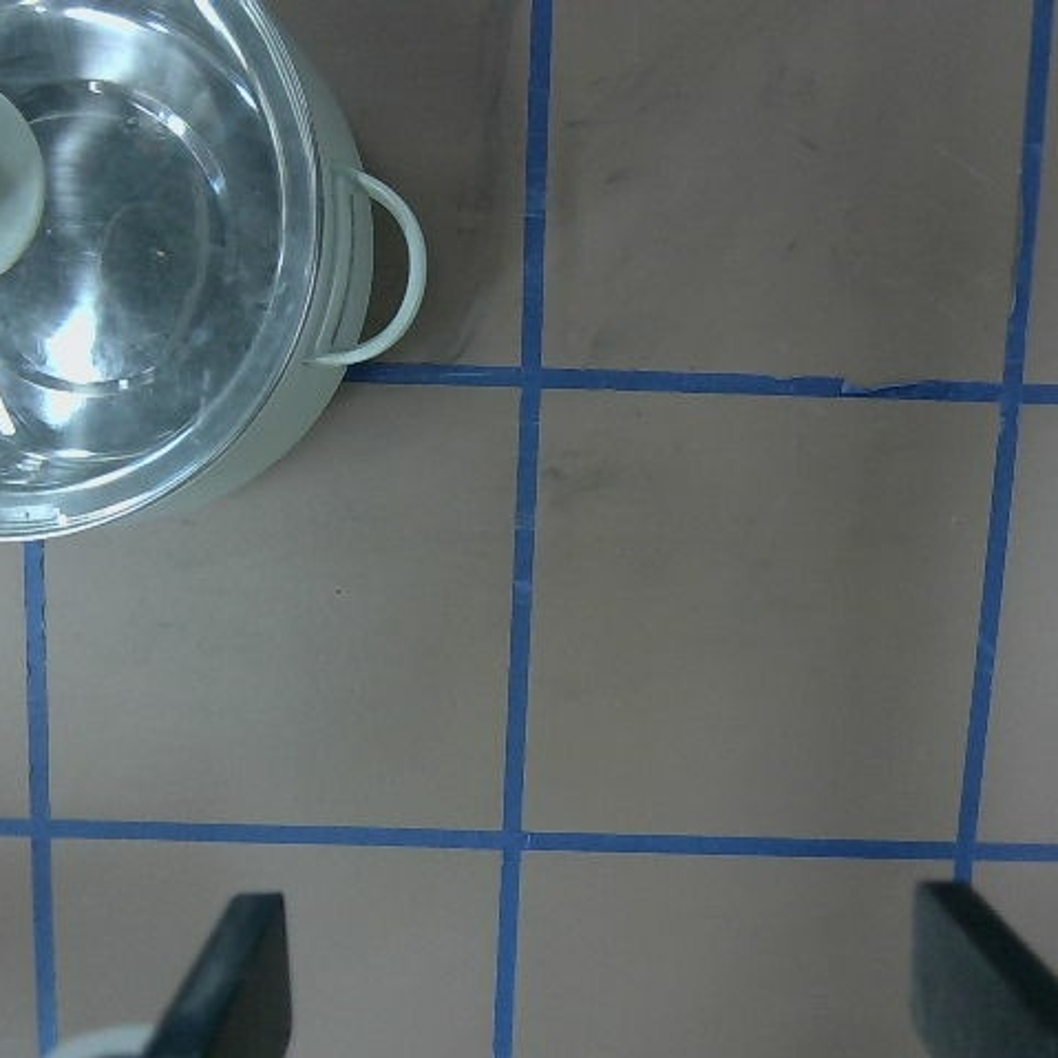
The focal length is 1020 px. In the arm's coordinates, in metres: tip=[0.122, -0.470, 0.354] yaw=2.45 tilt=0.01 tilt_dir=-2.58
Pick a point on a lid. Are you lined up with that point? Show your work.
Lid: pixel (40, 398)
Spot straight below the gripper: (540, 587)
Offset right in the picture ≈ -0.200 m
Offset up in the picture ≈ 0.094 m
Picture right, in the arm's axes = (cos(yaw), sin(yaw)) = (cos(2.45), sin(2.45)) = (-0.770, 0.638)
Picture up, in the arm's axes = (-sin(yaw), cos(yaw)) = (-0.638, -0.770)
Move = offset right × picture right + offset up × picture up = -0.200 × (-0.770, 0.638) + 0.094 × (-0.638, -0.770) = (0.094, -0.200) m
Goal = tip + move = (0.122, -0.470) + (0.094, -0.200) = (0.216, -0.670) m
Length of the move = √(0.094² + (-0.200)²) = 0.221 m
Lined up (within 0.02 m)? 0.221 ≥ 0.02, so no
